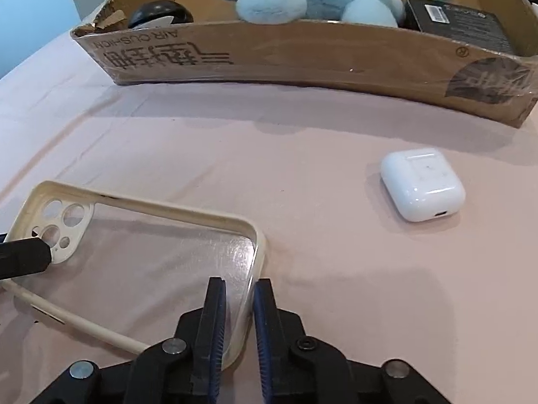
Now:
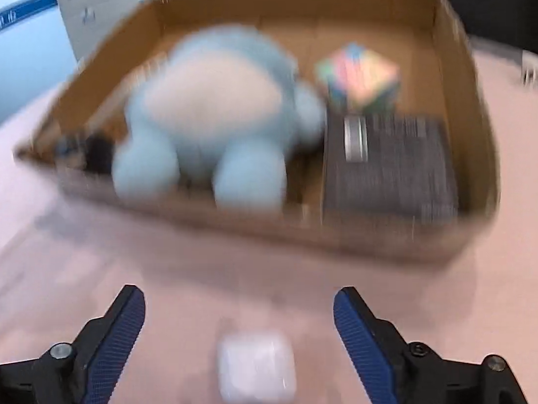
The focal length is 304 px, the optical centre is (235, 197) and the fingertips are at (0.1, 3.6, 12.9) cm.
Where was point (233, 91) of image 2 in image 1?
out of view
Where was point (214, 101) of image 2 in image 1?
out of view
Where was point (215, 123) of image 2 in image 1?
out of view
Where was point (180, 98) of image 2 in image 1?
out of view
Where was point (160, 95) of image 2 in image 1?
out of view
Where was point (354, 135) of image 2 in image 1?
[434, 9]
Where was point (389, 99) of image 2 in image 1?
out of view
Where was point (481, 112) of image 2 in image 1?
[524, 3]
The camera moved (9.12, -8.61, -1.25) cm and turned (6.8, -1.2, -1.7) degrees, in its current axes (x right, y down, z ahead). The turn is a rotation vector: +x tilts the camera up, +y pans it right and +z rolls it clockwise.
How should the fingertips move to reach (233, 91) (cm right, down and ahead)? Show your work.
In image 1: out of view, so can't triangulate
Depth ≈ 19.3 cm
Right of the camera ≈ -0.1 cm
Down from the camera ≈ -7.1 cm
Offset = (right, down, depth) - fingertips = (-0.1, -7.1, 19.3) - (0.1, 3.6, 12.9) = (-0.2, -10.7, 6.4) cm
If I closed now, would that point be between the fingertips? no
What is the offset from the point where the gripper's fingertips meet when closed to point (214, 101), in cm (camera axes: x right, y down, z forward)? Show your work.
In image 1: out of view, so can't triangulate
Depth ≈ 19.1 cm
Right of the camera ≈ -1.3 cm
Down from the camera ≈ -6.3 cm
Offset = (right, down, depth) - fingertips = (-1.3, -6.3, 19.1) - (0.1, 3.6, 12.9) = (-1.4, -9.9, 6.2) cm
If I closed now, would that point be between the fingertips? no
